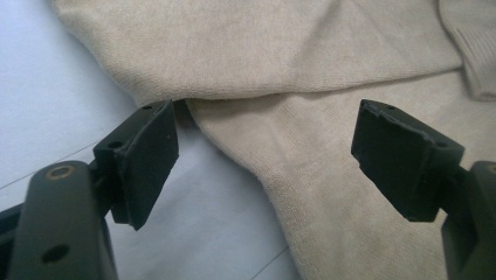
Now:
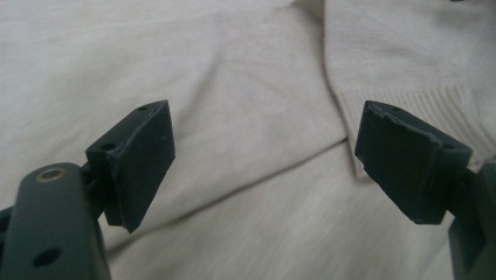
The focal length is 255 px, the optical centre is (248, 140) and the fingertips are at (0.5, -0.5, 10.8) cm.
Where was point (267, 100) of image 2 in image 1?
[388, 28]
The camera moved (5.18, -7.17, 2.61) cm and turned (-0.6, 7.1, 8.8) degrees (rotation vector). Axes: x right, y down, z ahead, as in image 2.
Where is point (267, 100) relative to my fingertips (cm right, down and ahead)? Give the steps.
In image 1: (388, 28)
Lens distortion: small
With the camera's turn undone = (388, 28) rotated by (0.6, -7.1, -8.8) degrees = (332, 14)
Shift in y = 14 - 100 = -86 px
Pixels from centre = 14 - 140 = -126 px
Depth = (focal length * move down - pixels from centre * move ahead) / shift = (255 * (-7.17) - (-126) * 2.61) / (-86) = (-1828.35 - (-328.86)) / (-86) = -1499.49 / (-86) = 17.4 cm
Right of the camera = (x - centre x) * depth / focal length = (267 - 248) * 17.4 / 255 = 1.3 cm
Down from the camera = (y - centre y) * depth / focal length = (100 - 140) * 17.4 / 255 = -2.7 cm
From the fingertips = (right, down, depth) - fingertips = (1.3, -2.7, 17.4) - (0.5, -0.5, 10.8) = (0.8, -2.2, 6.6) cm
Would closing now pinch that exact spot? no
